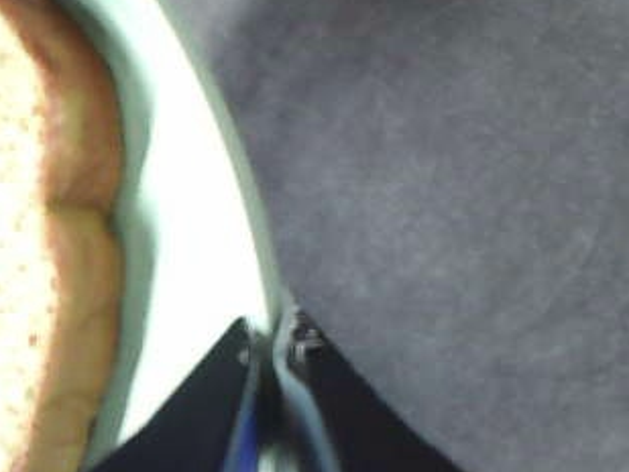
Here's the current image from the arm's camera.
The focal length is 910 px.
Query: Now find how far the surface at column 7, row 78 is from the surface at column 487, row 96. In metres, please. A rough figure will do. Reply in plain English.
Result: Straight-line distance, the surface at column 487, row 96 to the surface at column 7, row 78: 0.17 meters.
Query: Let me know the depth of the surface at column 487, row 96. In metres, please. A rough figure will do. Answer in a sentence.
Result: The range from the camera to the surface at column 487, row 96 is 0.29 meters.
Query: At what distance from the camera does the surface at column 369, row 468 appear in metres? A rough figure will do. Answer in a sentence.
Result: The image puts the surface at column 369, row 468 at a depth of 0.09 meters.
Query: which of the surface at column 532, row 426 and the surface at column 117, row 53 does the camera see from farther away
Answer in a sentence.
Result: Between the surface at column 532, row 426 and the surface at column 117, row 53, the object deeper in the scene is the surface at column 532, row 426.
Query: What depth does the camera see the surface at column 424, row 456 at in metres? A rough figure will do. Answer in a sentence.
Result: The surface at column 424, row 456 appears at a camera distance of 0.09 meters.
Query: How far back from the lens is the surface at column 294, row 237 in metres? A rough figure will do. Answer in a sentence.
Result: The depth at the surface at column 294, row 237 is 0.31 meters.
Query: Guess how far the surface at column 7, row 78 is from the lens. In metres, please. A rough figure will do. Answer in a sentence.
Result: In camera coordinates, the surface at column 7, row 78 has a depth of 0.15 meters.
